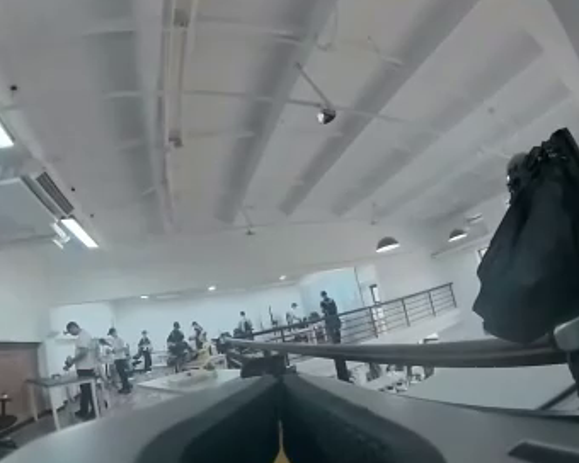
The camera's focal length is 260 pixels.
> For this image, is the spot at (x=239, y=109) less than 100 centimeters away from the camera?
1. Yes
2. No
2
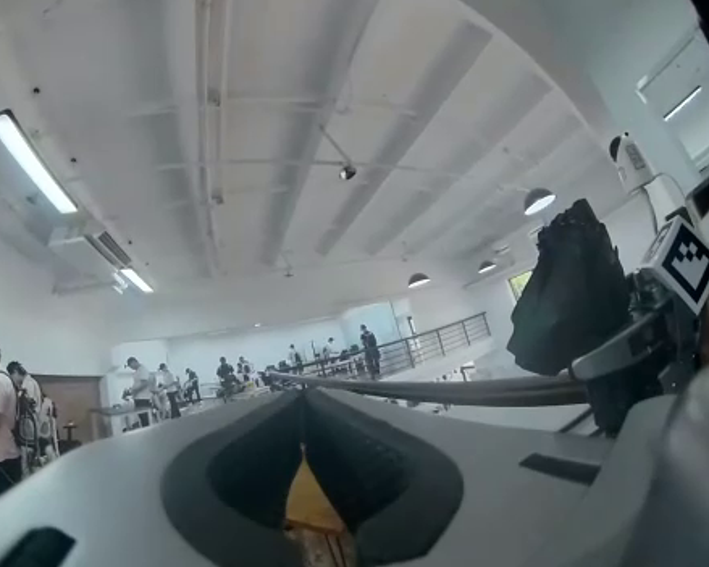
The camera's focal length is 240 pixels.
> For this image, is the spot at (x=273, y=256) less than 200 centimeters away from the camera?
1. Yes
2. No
2
